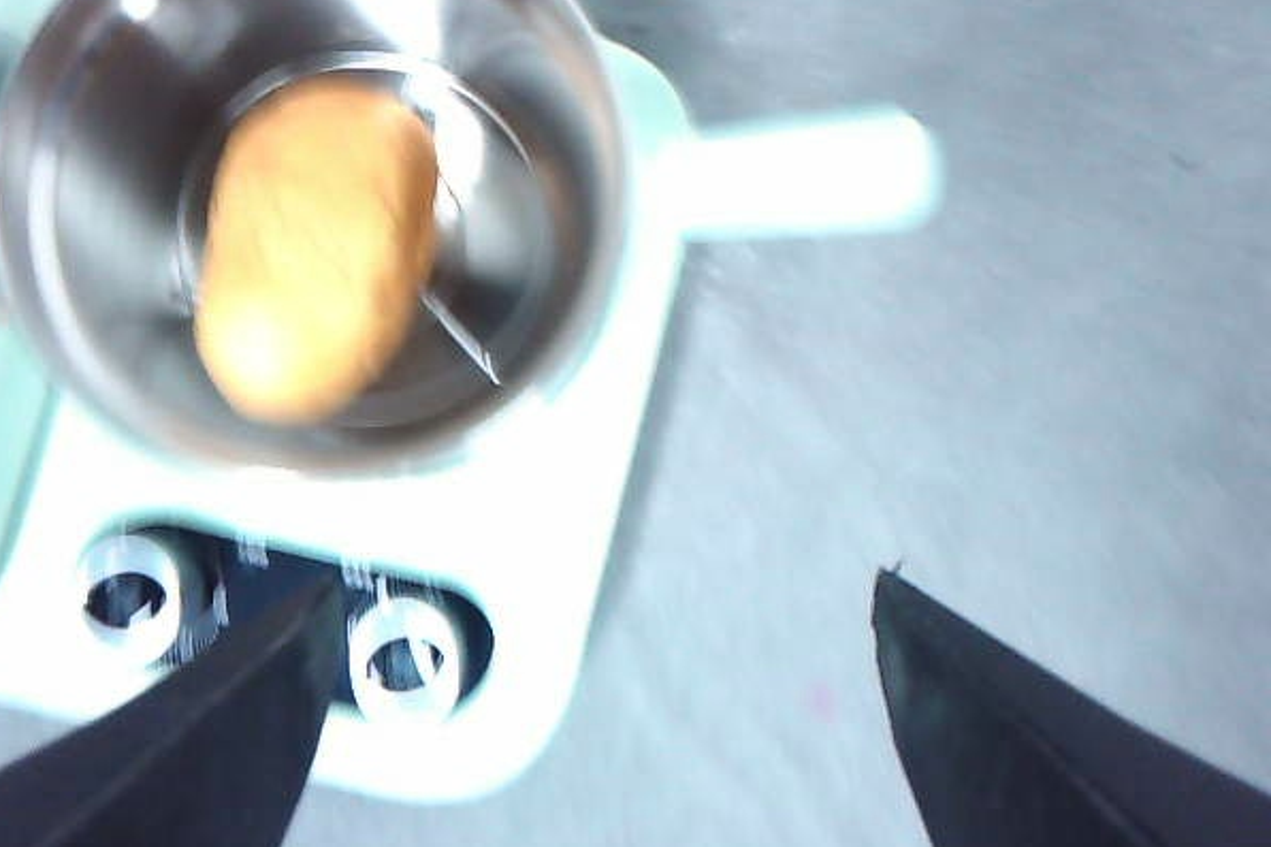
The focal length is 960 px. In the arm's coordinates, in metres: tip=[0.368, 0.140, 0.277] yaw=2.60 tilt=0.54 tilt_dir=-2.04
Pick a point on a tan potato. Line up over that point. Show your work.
Tan potato: pixel (320, 248)
Where the gripper would land: (628, 566)
Error right in the picture: about -0.074 m
Error up in the picture: about 0.078 m
Picture right, in the arm's axes = (cos(yaw), sin(yaw)) = (cos(2.60), sin(2.60)) = (-0.857, 0.516)
Picture up, in the arm's axes = (-sin(yaw), cos(yaw)) = (-0.516, -0.857)
Move = error right * picture right + error up * picture up = -0.074 * (-0.857, 0.516) + 0.078 * (-0.516, -0.857) = (0.023, -0.105) m
New position = tip + move = (0.368, 0.140) + (0.023, -0.105) = (0.391, 0.035) m
Length of the move = sqrt(0.023^2 + (-0.105)^2) = 0.107 m
Lined up before moving (within 0.02 m)? 0.107 >= 0.02, so no
